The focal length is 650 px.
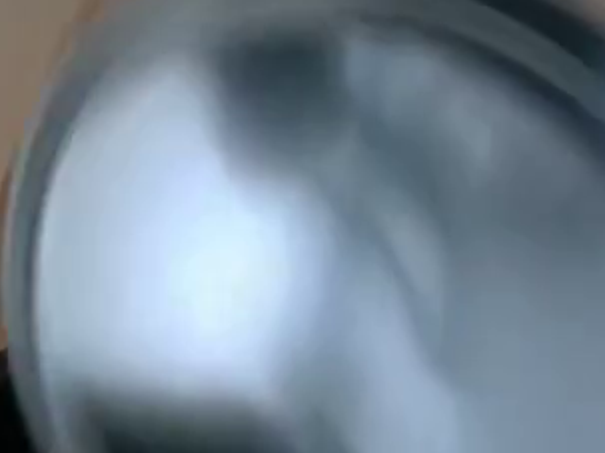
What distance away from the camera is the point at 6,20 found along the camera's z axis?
0.529 ft

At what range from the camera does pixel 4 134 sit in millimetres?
147

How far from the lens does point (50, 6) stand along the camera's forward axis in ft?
0.550

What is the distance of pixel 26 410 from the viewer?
0.083 meters

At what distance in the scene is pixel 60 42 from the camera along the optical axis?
163 mm

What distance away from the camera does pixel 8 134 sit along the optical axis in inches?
5.80
